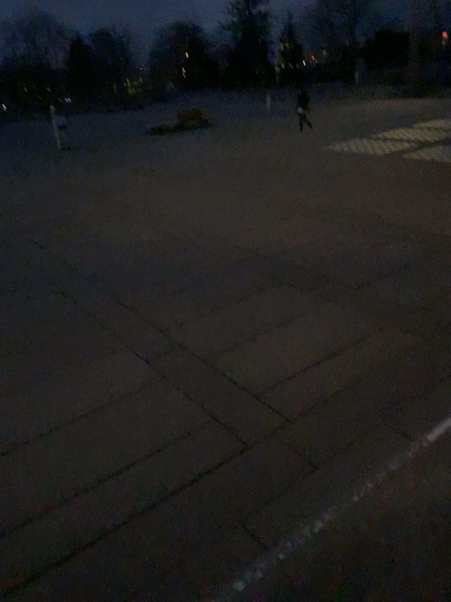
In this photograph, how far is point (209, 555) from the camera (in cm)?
273

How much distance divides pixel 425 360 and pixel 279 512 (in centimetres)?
209

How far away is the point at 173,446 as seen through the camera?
3.57m

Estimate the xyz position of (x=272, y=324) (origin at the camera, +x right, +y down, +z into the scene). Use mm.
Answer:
(474, 297, 4941)

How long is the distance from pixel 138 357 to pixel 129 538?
1.99 metres

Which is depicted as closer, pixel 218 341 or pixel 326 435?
pixel 326 435

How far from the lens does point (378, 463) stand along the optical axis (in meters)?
3.19

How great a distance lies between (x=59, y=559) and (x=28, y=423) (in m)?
1.40

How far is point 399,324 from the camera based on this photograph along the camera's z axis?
16.1 feet

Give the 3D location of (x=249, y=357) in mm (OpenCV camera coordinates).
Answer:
(223, 572, 4543)

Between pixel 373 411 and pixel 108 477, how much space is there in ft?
6.43

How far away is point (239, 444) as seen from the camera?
3555mm

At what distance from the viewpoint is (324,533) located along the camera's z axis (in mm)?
2615

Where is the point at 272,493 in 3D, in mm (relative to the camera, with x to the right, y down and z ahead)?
(297, 1233, 3096)

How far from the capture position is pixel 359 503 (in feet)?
9.19

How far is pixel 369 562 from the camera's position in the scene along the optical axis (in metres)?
2.33

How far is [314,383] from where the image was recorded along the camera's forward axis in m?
4.12

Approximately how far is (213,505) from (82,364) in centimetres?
213

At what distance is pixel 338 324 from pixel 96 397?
2376 mm
